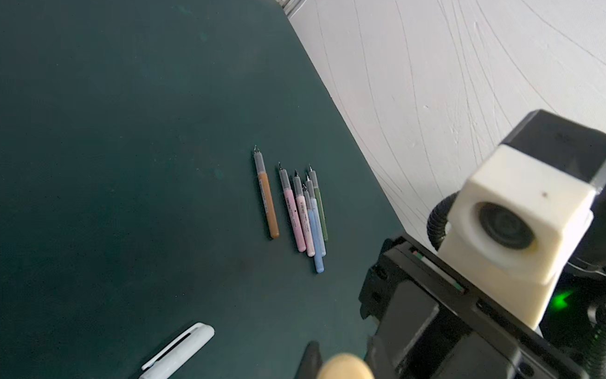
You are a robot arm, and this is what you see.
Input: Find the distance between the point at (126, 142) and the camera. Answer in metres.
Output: Roughly 0.314 m
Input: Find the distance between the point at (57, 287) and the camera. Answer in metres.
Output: Roughly 0.232 m
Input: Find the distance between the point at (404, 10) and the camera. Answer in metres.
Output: Roughly 0.629 m
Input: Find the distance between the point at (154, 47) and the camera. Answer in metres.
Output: Roughly 0.395 m
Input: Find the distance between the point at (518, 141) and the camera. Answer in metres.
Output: Roughly 0.095 m
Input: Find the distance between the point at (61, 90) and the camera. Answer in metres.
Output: Roughly 0.296 m
